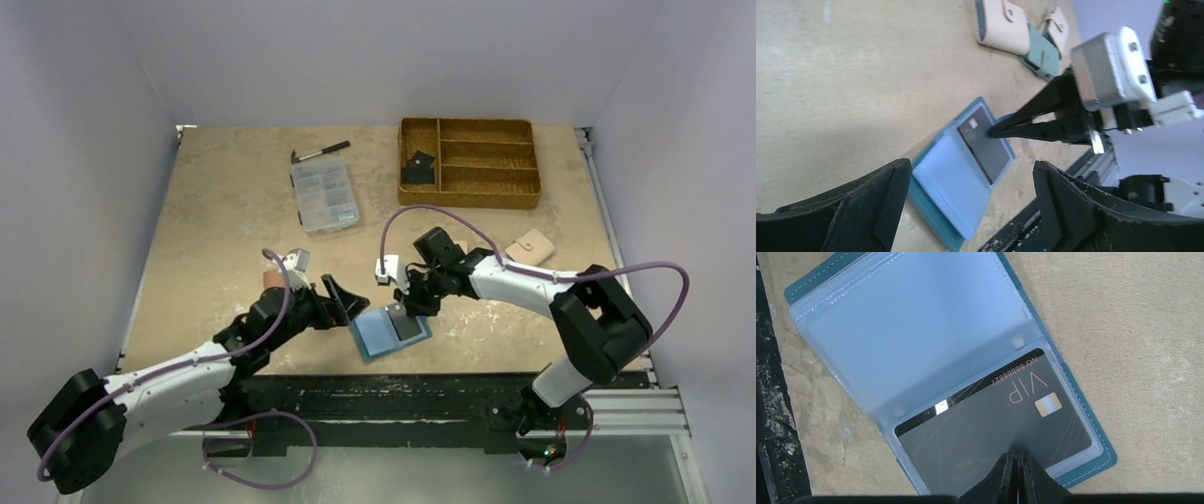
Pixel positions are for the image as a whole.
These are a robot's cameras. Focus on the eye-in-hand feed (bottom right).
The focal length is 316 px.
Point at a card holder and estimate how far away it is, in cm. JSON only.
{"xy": [919, 319], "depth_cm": 14.8}
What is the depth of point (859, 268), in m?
0.139
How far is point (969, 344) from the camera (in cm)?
15.1
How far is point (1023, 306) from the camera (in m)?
0.148
